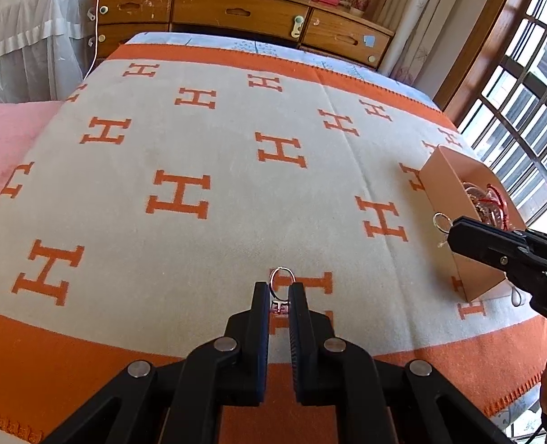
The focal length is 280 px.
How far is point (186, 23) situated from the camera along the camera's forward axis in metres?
0.789

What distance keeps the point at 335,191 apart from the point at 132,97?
245 millimetres

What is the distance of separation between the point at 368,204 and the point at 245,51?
1.164 feet

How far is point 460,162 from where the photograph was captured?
0.295 meters

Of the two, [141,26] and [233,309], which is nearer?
[233,309]

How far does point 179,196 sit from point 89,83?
240 mm

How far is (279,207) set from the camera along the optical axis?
0.708 feet

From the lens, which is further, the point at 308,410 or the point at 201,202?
the point at 201,202

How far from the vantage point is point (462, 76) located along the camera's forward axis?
681mm

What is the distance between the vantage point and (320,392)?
0.216 feet

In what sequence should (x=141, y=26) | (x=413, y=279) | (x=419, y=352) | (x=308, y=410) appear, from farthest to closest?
(x=141, y=26)
(x=413, y=279)
(x=419, y=352)
(x=308, y=410)

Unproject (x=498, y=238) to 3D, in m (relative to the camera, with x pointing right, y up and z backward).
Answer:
(0.128, -0.009, -0.119)

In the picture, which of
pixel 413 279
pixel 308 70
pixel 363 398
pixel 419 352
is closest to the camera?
pixel 363 398

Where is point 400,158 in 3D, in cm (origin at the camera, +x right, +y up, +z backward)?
(15.8, 7.9, -31.3)

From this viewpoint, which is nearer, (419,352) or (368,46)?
(419,352)

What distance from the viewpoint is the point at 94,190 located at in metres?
0.182

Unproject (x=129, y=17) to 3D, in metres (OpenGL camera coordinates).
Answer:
(-0.539, 0.767, -0.718)

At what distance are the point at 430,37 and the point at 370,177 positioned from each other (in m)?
0.965

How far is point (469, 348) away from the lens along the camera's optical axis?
175 mm

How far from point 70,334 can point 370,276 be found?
0.209m

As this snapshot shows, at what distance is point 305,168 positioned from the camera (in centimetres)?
25.2

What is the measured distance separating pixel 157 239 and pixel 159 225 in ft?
0.039

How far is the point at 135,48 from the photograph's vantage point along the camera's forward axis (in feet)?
1.144
